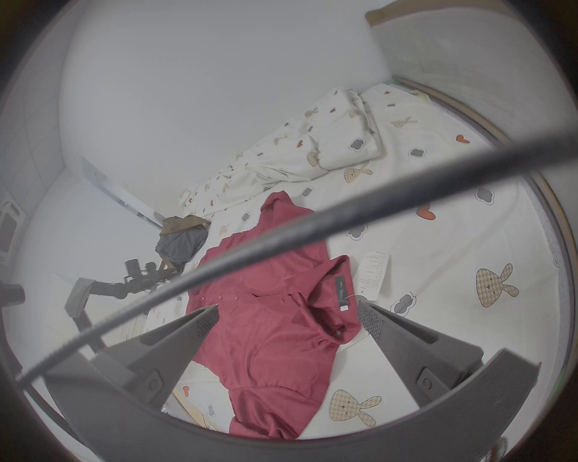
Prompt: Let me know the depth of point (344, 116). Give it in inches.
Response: 17.9 inches

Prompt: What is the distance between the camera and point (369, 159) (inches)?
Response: 14.8 inches

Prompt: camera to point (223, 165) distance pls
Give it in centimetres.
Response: 120.4 centimetres

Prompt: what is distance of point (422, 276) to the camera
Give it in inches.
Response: 7.7 inches

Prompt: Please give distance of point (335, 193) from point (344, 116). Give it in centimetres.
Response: 31.5 centimetres

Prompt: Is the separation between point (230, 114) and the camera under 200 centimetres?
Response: yes

